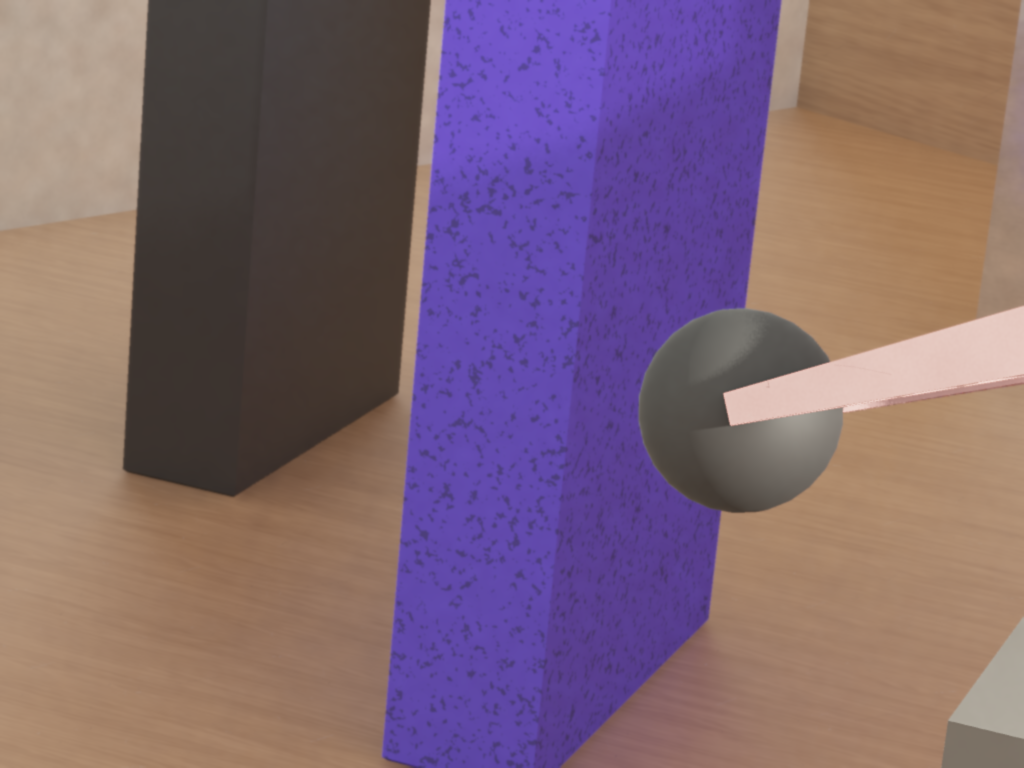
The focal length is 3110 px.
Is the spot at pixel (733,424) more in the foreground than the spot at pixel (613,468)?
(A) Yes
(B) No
(A) Yes
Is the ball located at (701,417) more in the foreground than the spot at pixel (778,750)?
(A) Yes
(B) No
(A) Yes
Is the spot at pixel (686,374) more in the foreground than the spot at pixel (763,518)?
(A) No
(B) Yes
(B) Yes
